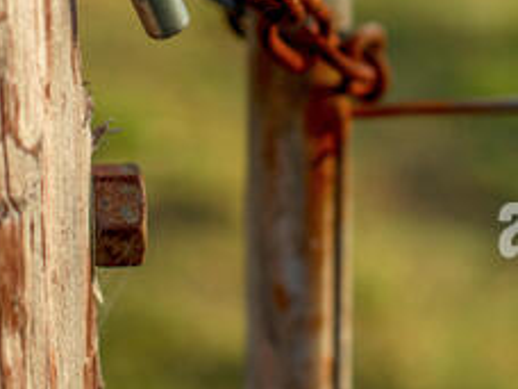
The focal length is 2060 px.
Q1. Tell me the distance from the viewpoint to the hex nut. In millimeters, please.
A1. 436 mm.

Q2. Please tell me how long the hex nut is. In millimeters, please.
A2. 22 mm.

